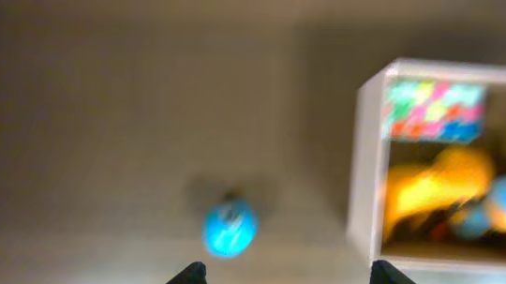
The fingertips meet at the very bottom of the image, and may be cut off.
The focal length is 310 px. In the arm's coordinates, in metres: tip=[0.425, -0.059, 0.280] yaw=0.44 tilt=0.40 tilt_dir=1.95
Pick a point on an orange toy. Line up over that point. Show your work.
Orange toy: pixel (427, 187)
Going straight down, the gripper lands at: (285, 184)
Error right in the picture ≈ 0.150 m
Error up in the picture ≈ 0.004 m
Picture right, in the arm's axes = (cos(yaw), sin(yaw)) = (cos(0.44), sin(0.44)) = (0.905, 0.426)
Picture up, in the arm's axes = (-sin(yaw), cos(yaw)) = (-0.426, 0.905)
Move = error right × picture right + error up × picture up = 0.150 × (0.905, 0.426) + 0.004 × (-0.426, 0.905) = (0.134, 0.068) m
Target = tip + move = (0.425, -0.059) + (0.134, 0.068) = (0.559, 0.009) m
Distance to move = √(0.134² + 0.068²) = 0.150 m
Lined up before moving (within 0.02 m)? 0.150 ≥ 0.02, so no
